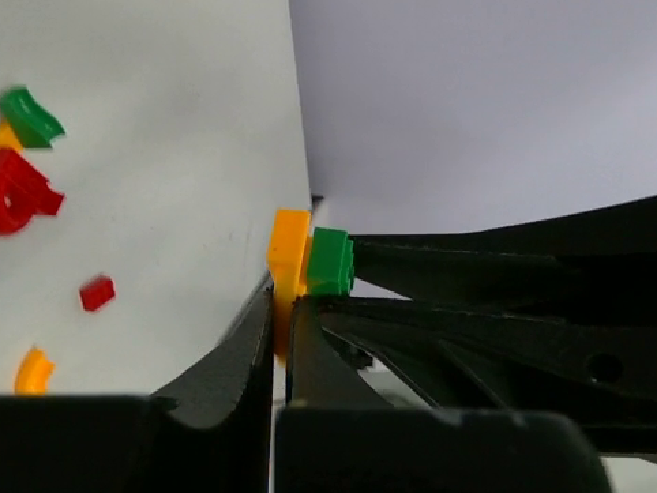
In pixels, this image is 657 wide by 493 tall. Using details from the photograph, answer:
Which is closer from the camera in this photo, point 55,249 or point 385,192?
point 55,249

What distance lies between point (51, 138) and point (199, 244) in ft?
0.76

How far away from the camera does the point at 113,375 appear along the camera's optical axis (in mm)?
397

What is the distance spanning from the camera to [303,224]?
0.14m

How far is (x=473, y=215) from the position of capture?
2.754 ft

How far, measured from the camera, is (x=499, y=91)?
0.73m

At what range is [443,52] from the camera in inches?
28.56

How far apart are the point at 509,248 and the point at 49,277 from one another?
0.940ft

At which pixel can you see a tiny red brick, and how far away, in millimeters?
[98,293], 364 millimeters

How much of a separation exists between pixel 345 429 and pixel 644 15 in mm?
780

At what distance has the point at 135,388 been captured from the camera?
1.394 feet

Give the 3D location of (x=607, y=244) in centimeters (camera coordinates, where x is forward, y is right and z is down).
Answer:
(15.4, 7.9, -0.1)

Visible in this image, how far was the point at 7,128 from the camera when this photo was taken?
283mm

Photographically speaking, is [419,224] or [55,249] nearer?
[55,249]

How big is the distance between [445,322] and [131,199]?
12.58 inches

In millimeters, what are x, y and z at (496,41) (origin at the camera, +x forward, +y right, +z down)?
(703, 221, -269)

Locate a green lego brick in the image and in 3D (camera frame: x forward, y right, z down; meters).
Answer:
[330,260], at (0.148, 0.000, 0.004)

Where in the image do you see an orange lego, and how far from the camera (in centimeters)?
(288, 258), 14.2 centimeters

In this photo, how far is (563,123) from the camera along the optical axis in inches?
28.96

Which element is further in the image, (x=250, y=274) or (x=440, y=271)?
(x=250, y=274)
